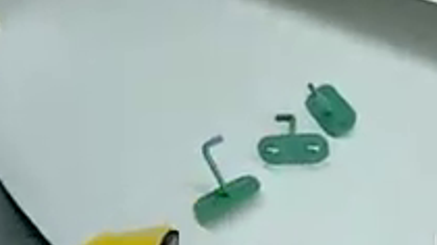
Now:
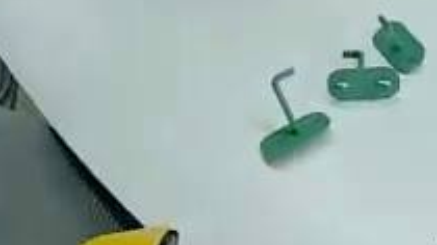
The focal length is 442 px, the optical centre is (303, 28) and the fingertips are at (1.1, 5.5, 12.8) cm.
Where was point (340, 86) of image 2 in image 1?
[270, 151]
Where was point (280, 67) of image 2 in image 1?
[209, 135]
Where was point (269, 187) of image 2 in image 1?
out of view
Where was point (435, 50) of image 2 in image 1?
[367, 114]
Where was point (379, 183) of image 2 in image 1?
out of view
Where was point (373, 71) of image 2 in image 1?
[303, 137]
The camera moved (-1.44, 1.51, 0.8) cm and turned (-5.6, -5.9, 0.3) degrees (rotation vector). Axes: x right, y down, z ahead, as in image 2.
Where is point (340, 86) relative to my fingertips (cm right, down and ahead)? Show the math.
Same point in image 1: (270, 151)
Lens distortion: small
With the camera's turn undone = (270, 151) rotated by (5.6, 5.9, -0.3) degrees = (316, 105)
Parallax in x = 316 - 340 = -24 px
Pixels from centre = 316 - 303 = 13 px
Depth = (focal length × move right - pixels from centre × move ahead) / parallax = (442 × (-1.44) - 13 × 0.8) / (-24) = (-636.48 - 10.4) / (-24) = -646.88 / (-24) = 27.0 cm
Right of the camera = (x - centre x) × depth / focal length = (340 - 303) × 27.0 / 442 = 2.3 cm
Down from the camera = (y - centre y) × depth / focal length = (86 - 28) × 27.0 / 442 = 3.5 cm
From the fingertips = (right, down, depth) - fingertips = (2.3, 3.5, 27.0) - (1.1, 5.5, 12.8) = (1.2, -2.0, 14.2) cm
If I closed now, would that point be between the fingertips? no
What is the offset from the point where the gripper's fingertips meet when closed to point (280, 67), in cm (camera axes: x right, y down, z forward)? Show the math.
Same point in image 1: (209, 135)
Lens distortion: too large to triangulate
Depth by eye ≈ 30.8 cm
Right of the camera = (x - centre x) × depth / focal length = (280 - 303) × 30.8 / 442 = -1.6 cm
Down from the camera = (y - centre y) × depth / focal length = (67 - 28) × 30.8 / 442 = 2.7 cm
From the fingertips = (right, down, depth) - fingertips = (-1.6, 2.7, 30.8) - (1.1, 5.5, 12.8) = (-2.7, -2.8, 18.0) cm
If I closed now, would that point be between the fingertips? no
